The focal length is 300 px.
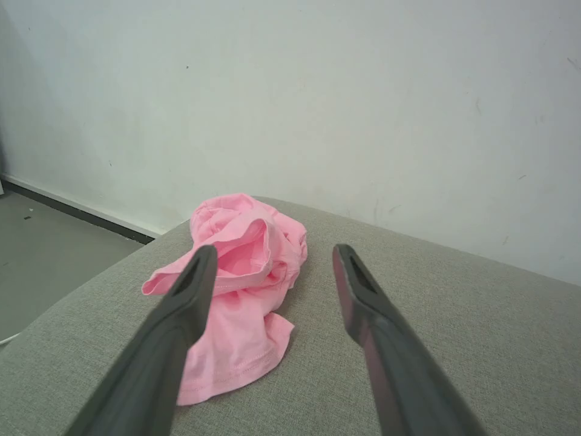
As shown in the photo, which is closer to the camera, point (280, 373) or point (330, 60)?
point (280, 373)

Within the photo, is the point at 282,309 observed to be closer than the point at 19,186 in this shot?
Yes

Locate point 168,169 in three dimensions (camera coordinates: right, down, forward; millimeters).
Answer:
(-362, -145, 880)

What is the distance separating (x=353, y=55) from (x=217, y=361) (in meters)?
0.581

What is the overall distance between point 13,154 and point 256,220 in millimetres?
1448

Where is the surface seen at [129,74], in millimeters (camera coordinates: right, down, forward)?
(-439, -393, 793)

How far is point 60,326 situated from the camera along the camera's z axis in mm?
290

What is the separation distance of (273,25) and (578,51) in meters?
0.540

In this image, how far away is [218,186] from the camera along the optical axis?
2.746 ft

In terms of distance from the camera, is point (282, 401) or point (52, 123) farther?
point (52, 123)

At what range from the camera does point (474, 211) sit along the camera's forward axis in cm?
61.5

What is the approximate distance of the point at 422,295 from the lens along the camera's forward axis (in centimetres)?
35.9

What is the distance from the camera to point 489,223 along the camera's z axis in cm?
61.4

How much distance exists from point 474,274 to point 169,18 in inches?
32.49

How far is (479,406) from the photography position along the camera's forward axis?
0.246m

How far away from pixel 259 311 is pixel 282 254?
6.3 cm

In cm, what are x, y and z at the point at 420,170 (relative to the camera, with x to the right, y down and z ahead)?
(26.9, -9.9, 62.1)

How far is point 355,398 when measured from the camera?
0.247 m

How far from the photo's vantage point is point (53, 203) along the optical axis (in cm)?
119.2

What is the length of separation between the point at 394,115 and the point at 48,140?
1.178 metres

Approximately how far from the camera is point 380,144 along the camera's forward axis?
2.069 feet

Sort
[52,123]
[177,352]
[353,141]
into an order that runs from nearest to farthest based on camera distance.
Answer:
1. [177,352]
2. [353,141]
3. [52,123]

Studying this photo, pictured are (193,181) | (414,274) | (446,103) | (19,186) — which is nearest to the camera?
(414,274)
